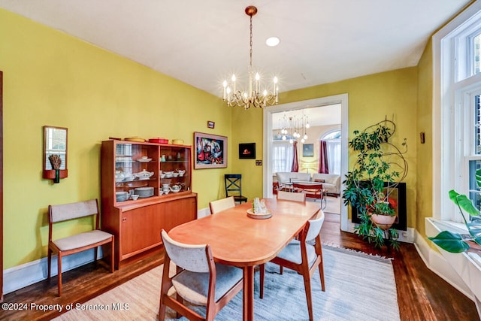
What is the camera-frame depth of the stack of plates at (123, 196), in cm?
260.2
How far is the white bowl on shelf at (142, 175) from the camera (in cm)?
292.6
